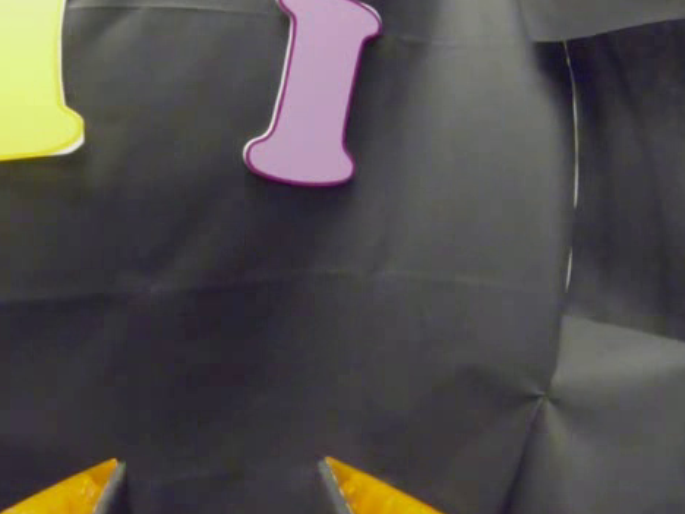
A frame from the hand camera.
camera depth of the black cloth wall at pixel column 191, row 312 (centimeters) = 43.3
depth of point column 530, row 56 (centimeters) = 47.0
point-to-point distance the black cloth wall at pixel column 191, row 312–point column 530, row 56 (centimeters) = 50.0
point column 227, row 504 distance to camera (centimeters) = 47.5
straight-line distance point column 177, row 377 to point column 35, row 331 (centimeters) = 15.2
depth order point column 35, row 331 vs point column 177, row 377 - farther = point column 177, row 377
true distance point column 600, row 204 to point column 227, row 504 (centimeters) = 59.3
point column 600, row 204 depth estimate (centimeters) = 48.6
